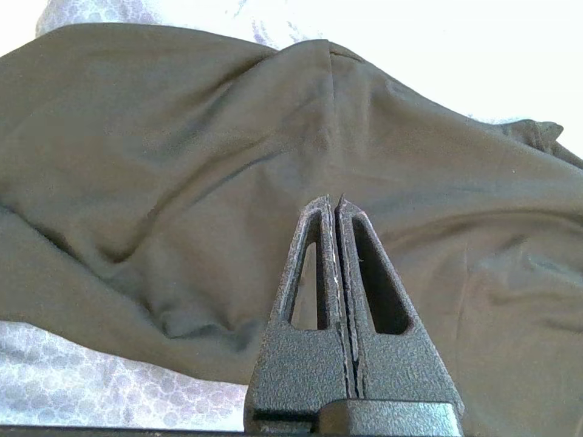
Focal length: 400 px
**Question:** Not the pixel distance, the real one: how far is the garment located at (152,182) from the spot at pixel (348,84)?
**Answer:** 0.126 m

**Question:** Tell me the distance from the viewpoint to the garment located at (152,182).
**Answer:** 0.208 m

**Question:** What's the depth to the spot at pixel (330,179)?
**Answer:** 0.223 m

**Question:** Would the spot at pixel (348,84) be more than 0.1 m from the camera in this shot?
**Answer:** yes

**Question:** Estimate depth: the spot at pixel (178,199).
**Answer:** 0.214 m

